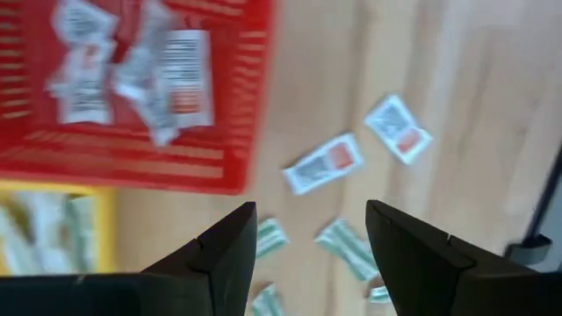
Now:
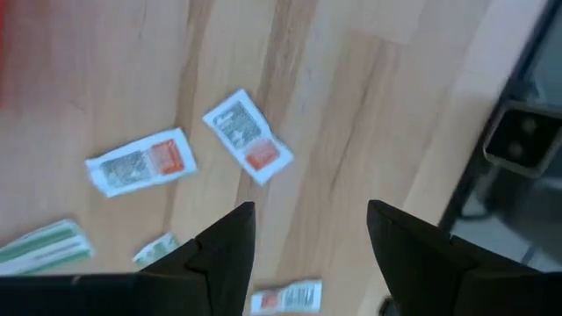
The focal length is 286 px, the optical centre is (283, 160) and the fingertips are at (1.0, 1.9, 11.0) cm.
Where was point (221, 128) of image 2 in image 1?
[378, 126]
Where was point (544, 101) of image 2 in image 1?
out of view
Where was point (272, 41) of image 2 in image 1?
[414, 52]
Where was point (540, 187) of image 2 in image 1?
out of view
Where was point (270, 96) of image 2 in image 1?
[413, 94]
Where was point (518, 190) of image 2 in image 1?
out of view
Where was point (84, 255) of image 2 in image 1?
[281, 244]
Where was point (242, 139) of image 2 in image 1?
[395, 131]
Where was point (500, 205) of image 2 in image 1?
out of view
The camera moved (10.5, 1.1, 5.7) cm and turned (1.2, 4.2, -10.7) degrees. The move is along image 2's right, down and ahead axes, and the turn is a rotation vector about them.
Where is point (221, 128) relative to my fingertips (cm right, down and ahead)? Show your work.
In image 1: (378, 126)
Lens distortion: small
Corrected for the turn = (378, 126) rotated by (-1.2, -4.2, 10.7) degrees = (359, 149)
Shift in x = 359 - 221 = 138 px
Pixels from centre = 359 - 283 = 76 px
Depth = (focal length * move right - pixels from centre * move ahead) / shift = (286 * 10.5 - 76 * 5.7) / 138 = (3003 - 433.2) / 138 = 2569.8 / 138 = 18.6 cm
Right of the camera = (x - centre x) * depth / focal length = (221 - 283) * 18.6 / 286 = -4.0 cm
Down from the camera = (y - centre y) * depth / focal length = (128 - 160) * 18.6 / 286 = -2.1 cm
From the fingertips = (right, down, depth) - fingertips = (-4.0, -2.1, 18.6) - (1.0, 1.9, 11.0) = (-5.0, -4.0, 7.6) cm
Would closing now pinch that exact spot? no
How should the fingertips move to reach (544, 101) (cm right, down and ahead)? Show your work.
In image 1: out of view, so can't triangulate
Depth by eye ≈ 20.5 cm
Right of the camera ≈ 19.0 cm
Down from the camera ≈ -4.3 cm
From the fingertips = (right, down, depth) - fingertips = (19.0, -4.3, 20.5) - (1.0, 1.9, 11.0) = (18.0, -6.2, 9.5) cm
Would closing now pinch that exact spot? no
